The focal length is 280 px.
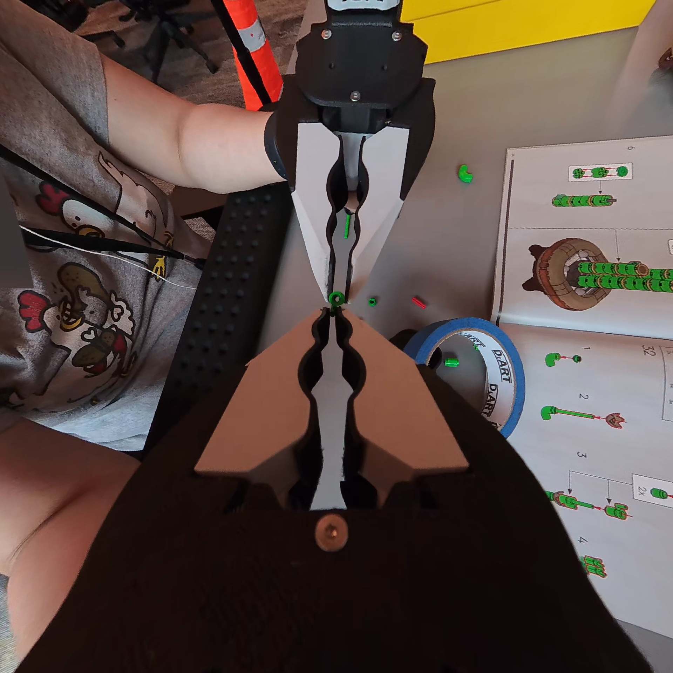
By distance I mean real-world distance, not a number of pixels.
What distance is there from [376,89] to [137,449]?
553 millimetres

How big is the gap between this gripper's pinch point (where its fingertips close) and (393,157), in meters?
0.093

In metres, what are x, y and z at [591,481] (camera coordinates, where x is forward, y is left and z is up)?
(0.204, -0.185, -0.105)

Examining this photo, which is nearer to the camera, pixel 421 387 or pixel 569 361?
pixel 421 387

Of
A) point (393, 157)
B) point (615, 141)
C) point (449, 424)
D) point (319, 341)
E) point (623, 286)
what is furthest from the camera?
point (615, 141)

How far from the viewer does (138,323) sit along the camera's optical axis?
1.111 feet

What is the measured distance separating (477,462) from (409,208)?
30.5 centimetres

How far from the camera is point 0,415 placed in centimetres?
23.4

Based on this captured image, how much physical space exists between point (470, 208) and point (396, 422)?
0.966 ft

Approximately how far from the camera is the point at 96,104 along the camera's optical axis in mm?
303

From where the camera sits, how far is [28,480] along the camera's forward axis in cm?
21.4

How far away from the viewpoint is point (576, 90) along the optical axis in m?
0.296

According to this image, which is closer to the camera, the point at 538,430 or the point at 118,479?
the point at 538,430

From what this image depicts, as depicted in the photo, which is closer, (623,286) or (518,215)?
(623,286)

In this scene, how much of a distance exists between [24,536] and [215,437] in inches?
10.26

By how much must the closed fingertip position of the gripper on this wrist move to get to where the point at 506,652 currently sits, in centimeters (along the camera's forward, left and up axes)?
(-11.5, -2.5, -5.6)

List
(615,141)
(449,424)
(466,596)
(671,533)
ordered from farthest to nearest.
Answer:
(615,141) > (671,533) > (449,424) > (466,596)

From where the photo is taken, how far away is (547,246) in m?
0.258

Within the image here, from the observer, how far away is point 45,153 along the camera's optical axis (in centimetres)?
27.2

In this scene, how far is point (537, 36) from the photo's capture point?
12.49 inches

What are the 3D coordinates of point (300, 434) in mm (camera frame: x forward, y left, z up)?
(72, 9, -25)

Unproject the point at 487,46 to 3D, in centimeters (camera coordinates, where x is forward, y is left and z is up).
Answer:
(33.4, -17.8, 34.3)

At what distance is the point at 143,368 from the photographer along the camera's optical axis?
0.357 metres

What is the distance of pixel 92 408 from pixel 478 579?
0.436m

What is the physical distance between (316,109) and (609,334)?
0.892ft

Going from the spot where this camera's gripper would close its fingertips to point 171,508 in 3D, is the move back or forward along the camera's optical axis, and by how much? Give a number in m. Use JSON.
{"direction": "back", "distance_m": 0.096}

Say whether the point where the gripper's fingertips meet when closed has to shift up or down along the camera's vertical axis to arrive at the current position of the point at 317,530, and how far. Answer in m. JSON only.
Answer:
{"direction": "down", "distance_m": 0.048}
